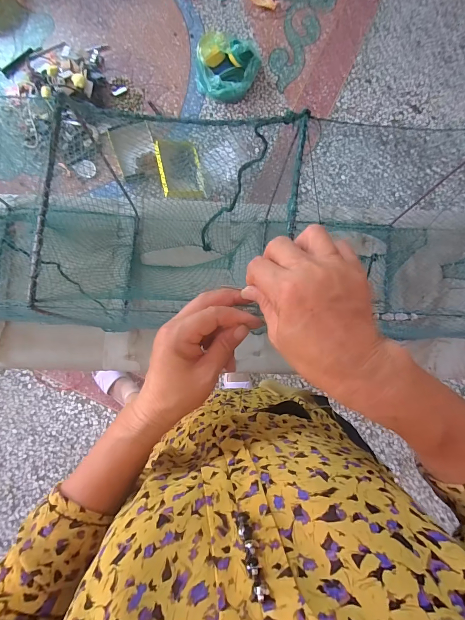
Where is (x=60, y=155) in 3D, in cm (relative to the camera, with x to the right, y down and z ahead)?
(-67.6, -60.9, 123.9)

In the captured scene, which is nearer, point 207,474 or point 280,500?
point 280,500

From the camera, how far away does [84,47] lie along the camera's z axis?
1.316 metres

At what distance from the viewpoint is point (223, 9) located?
4.471 ft

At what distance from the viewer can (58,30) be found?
1.328 metres

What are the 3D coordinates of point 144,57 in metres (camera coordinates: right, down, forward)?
(-0.373, -1.069, 1.332)

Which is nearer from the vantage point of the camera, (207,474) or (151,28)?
(207,474)

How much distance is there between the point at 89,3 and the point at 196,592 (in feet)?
6.419

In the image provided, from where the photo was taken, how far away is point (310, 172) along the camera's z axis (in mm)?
1297

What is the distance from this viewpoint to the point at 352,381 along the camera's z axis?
20.2 cm

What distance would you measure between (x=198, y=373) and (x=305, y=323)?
98 mm

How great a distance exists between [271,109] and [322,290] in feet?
4.569

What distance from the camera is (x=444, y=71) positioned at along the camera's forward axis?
1.343 meters

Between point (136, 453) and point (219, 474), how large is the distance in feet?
0.220

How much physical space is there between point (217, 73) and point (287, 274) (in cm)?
140.3

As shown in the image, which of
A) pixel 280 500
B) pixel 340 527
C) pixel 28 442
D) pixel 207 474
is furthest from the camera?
pixel 28 442

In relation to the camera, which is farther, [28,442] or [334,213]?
[334,213]

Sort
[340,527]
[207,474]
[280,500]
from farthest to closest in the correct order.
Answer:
[207,474] > [280,500] > [340,527]

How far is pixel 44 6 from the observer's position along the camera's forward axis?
4.387ft

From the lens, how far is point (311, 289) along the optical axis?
0.202 m

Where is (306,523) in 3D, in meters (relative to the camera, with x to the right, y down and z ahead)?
(0.046, 0.134, 0.197)

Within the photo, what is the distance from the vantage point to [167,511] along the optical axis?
21.0 cm

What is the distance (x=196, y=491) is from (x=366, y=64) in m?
1.733
